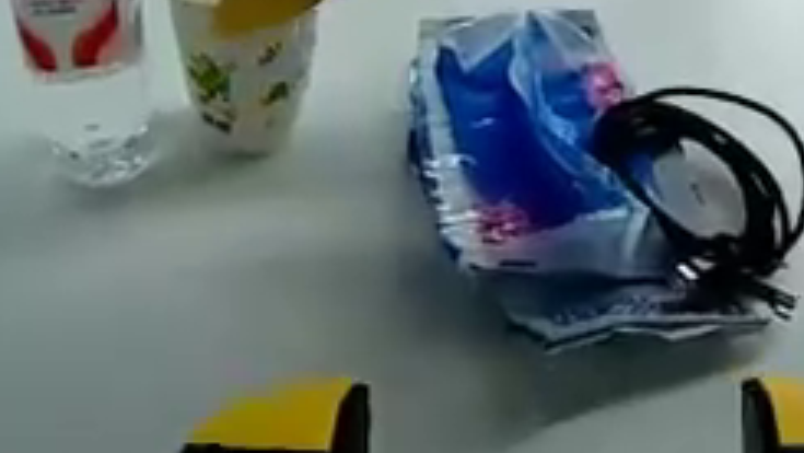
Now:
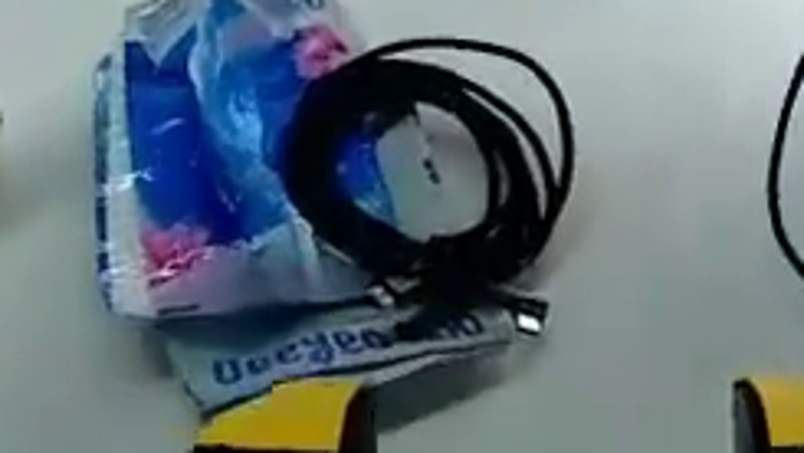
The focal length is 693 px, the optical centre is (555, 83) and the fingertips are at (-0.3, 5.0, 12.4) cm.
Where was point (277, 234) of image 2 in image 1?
[617, 212]
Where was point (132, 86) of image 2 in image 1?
[446, 85]
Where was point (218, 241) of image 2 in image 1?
[550, 215]
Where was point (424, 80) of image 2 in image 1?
[693, 120]
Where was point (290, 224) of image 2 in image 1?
[629, 206]
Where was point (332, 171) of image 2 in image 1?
[631, 177]
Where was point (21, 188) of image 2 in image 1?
[317, 155]
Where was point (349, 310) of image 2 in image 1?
[642, 285]
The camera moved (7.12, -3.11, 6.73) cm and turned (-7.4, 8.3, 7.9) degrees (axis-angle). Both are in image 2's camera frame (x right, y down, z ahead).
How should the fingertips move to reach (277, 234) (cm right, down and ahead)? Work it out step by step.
Match in image 1: (617, 212)
Lens distortion: too large to triangulate
Estimated depth: about 18.7 cm
Right of the camera: about -8.1 cm
Down from the camera: about 4.4 cm
Offset = (right, down, depth) - fingertips = (-8.1, 4.4, 18.7) - (-0.3, 5.0, 12.4) = (-7.8, -0.6, 6.3) cm
If I closed now, would that point be between the fingertips? no
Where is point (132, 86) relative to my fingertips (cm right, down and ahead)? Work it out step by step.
Match in image 1: (446, 85)
Lens distortion: too large to triangulate
Estimated depth: about 24.0 cm
Right of the camera: about -16.9 cm
Down from the camera: about 0.1 cm
Offset = (right, down, depth) - fingertips = (-16.9, 0.1, 24.0) - (-0.3, 5.0, 12.4) = (-16.6, -4.9, 11.6) cm
If I closed now, would that point be between the fingertips? no
